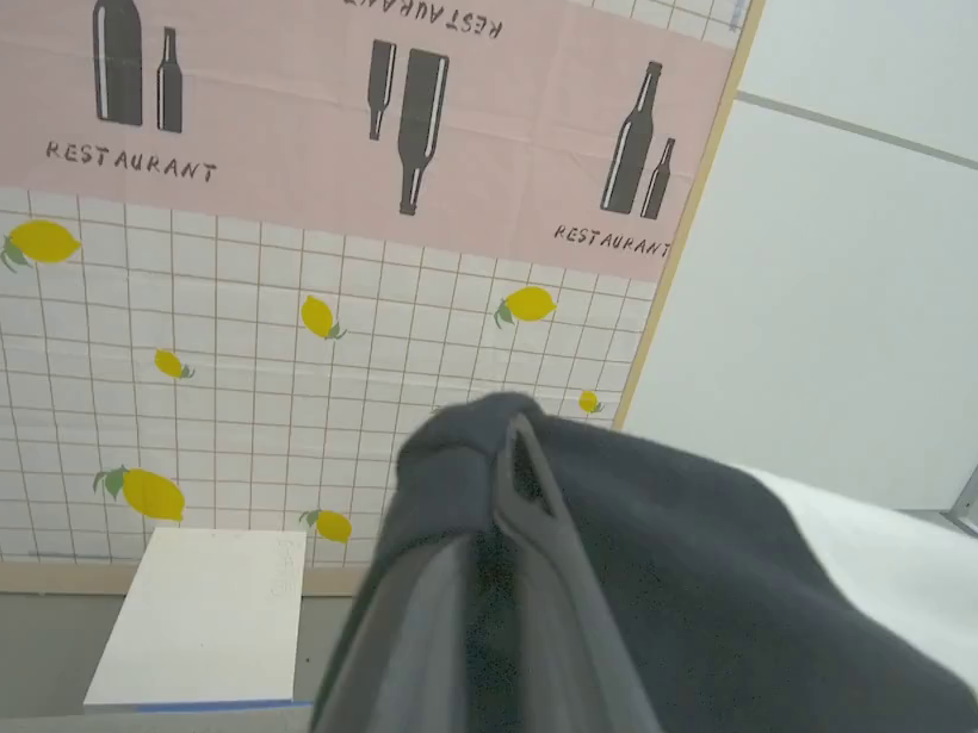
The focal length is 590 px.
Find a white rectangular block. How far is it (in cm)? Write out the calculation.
Position in the image: (204, 619)
Opposite edges: (118, 616), (299, 621)
Size in pixels = √((299 - 118)² + (621 - 616)²) = 181 px
Real size ≈ 22.4 cm
Distance = focal length × real size / size in pixels = 590 × 22.4 / 181 = 73.0 cm
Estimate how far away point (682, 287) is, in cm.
106.3
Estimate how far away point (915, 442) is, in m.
1.378
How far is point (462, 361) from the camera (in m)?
0.838
